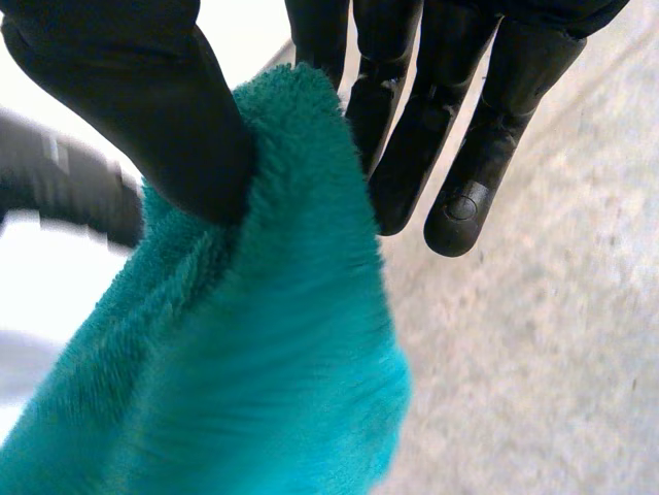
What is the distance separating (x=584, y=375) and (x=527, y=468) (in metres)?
0.157

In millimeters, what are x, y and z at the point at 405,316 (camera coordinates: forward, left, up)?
(698, -136, -123)

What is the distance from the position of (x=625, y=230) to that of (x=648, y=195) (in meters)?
0.060

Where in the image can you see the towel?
[258, 361]

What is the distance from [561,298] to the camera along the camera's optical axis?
607 mm

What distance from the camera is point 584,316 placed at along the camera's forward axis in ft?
1.935

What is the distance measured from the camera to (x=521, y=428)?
594mm

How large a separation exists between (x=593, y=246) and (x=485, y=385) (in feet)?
0.868

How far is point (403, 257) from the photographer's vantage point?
28.38 inches

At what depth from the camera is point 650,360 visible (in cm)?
54.8

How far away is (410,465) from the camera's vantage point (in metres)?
0.646

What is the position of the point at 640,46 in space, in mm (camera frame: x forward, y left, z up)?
(633, -496, 310)

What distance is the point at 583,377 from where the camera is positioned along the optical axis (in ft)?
1.887

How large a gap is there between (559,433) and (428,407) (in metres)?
0.185

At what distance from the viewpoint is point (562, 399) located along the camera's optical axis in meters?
0.580
